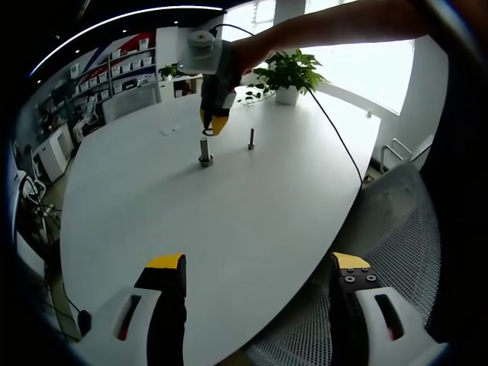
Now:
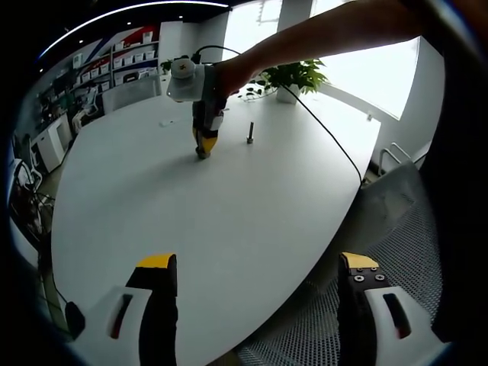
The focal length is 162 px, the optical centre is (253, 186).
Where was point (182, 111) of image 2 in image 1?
[184, 117]
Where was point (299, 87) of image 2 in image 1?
[297, 88]
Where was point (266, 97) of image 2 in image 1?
[265, 100]
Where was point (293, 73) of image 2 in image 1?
[290, 75]
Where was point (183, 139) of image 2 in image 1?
[185, 148]
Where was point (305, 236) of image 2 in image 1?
[308, 237]
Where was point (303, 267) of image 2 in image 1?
[307, 267]
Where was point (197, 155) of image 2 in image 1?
[200, 163]
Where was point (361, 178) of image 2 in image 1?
[362, 178]
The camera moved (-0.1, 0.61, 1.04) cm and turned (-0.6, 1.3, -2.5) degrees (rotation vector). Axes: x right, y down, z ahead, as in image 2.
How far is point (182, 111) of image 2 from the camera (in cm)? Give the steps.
In image 1: (184, 117)
Lens distortion: too large to triangulate
Depth ≈ 56.9 cm
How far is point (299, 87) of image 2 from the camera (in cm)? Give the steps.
In image 1: (297, 88)
Lens distortion: too large to triangulate
Depth ≈ 75.1 cm
